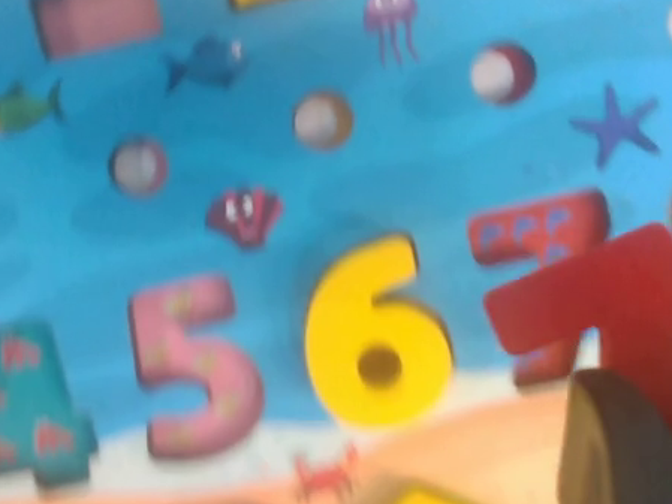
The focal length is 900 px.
Point to the board, then give the depth in centimeters.
Answer: column 150, row 121, 18.8 centimetres
From the camera, how far is pixel column 238, row 108, in centimeters?
Answer: 18.7 centimetres, roughly.
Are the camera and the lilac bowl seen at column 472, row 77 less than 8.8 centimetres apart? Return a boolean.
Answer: This image doesn't seem to have a lilac bowl in it.
